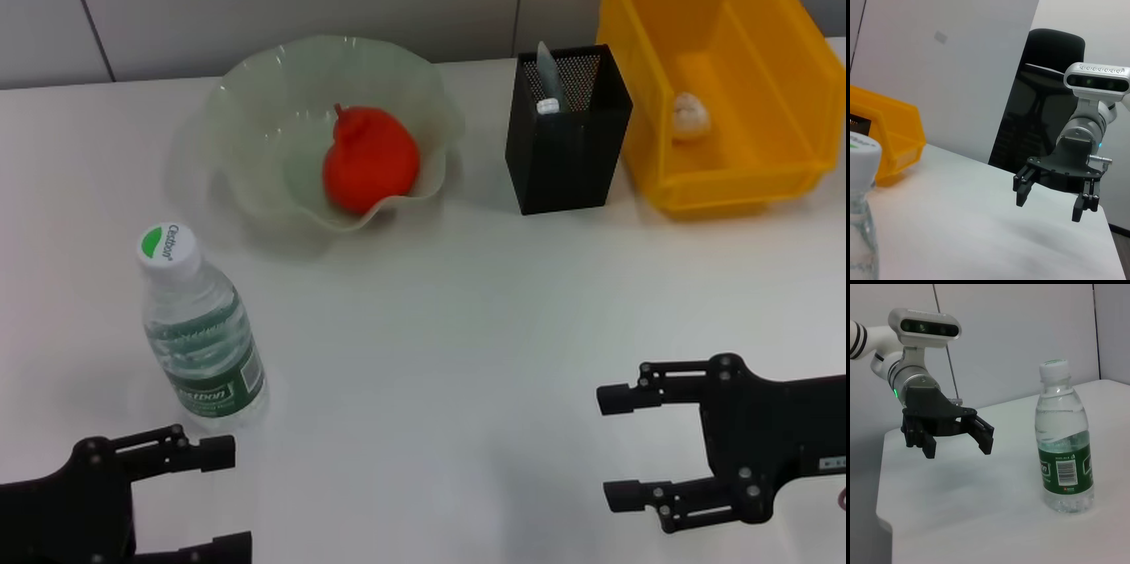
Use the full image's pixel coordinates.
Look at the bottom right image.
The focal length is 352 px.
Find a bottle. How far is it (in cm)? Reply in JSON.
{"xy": [1065, 459], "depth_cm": 39.6}
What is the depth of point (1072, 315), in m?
0.913
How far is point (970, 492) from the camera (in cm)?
51.9
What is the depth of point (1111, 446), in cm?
57.5
